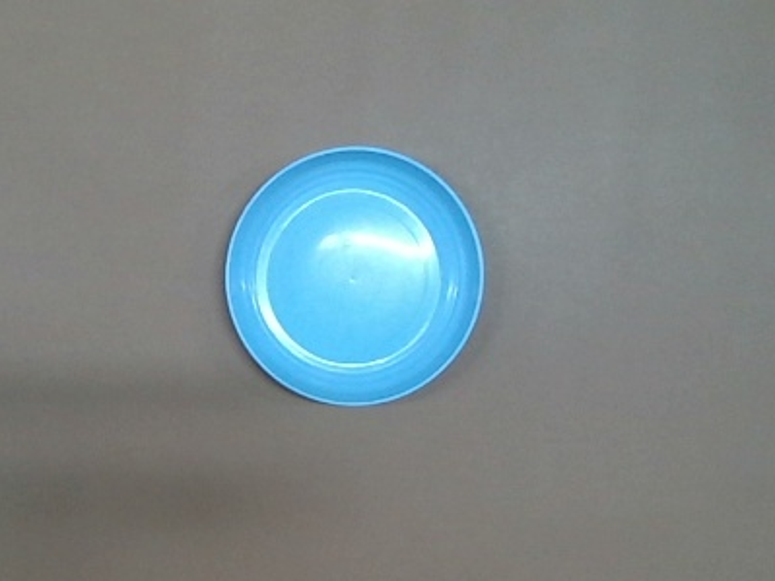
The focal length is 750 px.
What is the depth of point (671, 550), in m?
0.610
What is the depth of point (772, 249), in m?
0.575
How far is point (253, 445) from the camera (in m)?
0.619
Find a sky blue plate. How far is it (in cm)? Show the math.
Pixel: (356, 253)
Edges: (354, 148), (354, 405)
Apparent size = 405 - 148 = 257 px
Real size ~ 19.6 cm
Distance = focal length * real size / apparent size = 750 * 19.6 / 257 = 57.2 cm
